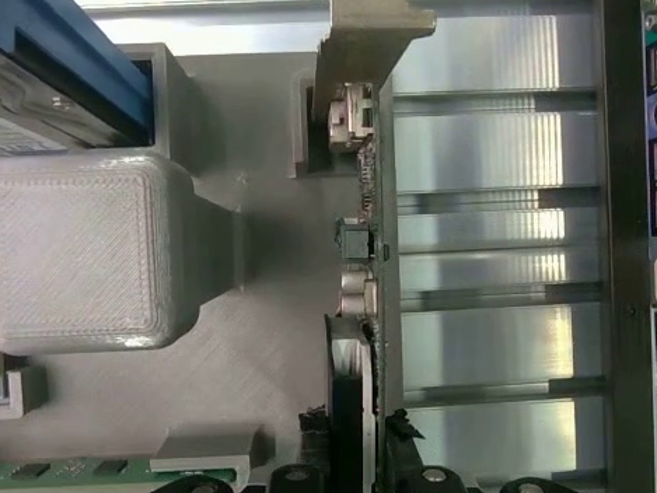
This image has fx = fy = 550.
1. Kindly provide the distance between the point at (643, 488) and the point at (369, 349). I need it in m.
About 0.151 m
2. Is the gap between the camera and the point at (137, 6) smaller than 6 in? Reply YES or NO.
NO
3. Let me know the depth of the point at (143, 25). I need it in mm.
About 223 mm
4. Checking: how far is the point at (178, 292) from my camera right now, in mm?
About 81 mm
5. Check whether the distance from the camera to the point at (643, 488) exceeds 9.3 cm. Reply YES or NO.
YES
